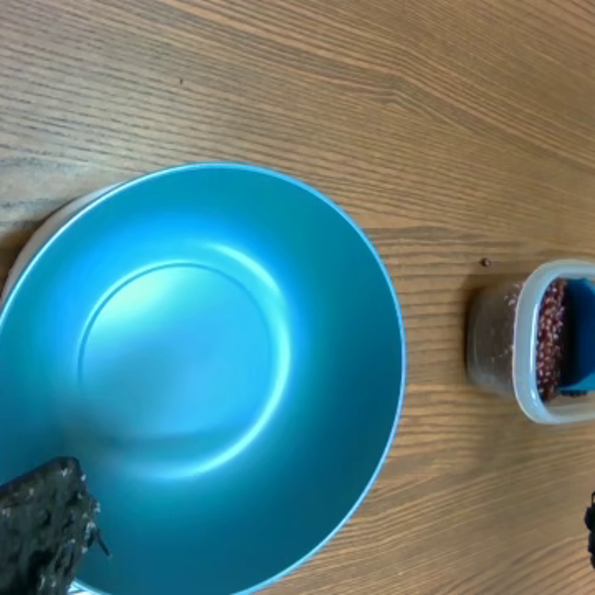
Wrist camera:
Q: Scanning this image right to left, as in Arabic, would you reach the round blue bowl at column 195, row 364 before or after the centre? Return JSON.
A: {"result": "after"}
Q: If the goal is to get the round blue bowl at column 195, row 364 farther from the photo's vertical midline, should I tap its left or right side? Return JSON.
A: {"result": "right"}
